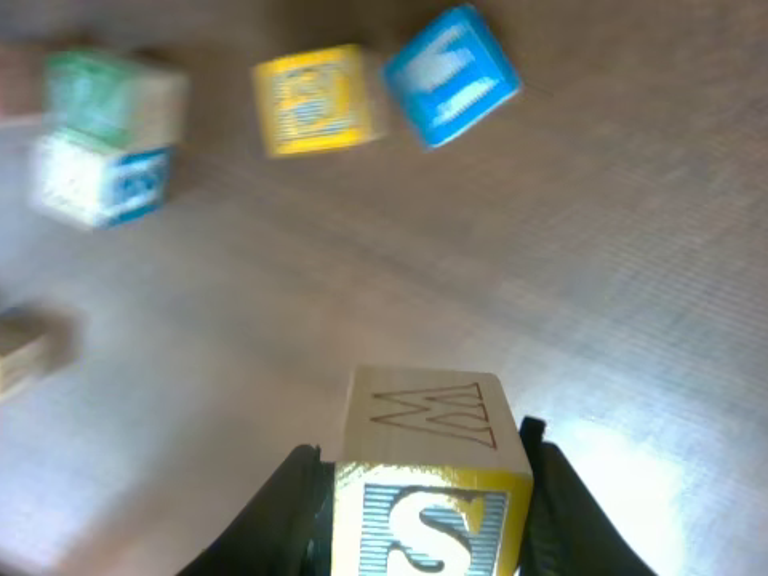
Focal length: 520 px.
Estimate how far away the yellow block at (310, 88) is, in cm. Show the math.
Physical size ≈ 3.1 cm
Edges: (304, 52), (322, 148)
Size in pixels = sqrt((322 - 304)^2 + (148 - 52)^2) = 98 px
Depth = focal length * physical size / size in pixels = 520 * 3.1 / 98 = 16.4 cm
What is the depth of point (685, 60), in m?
0.17
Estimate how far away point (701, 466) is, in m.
0.22
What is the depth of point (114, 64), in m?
0.19
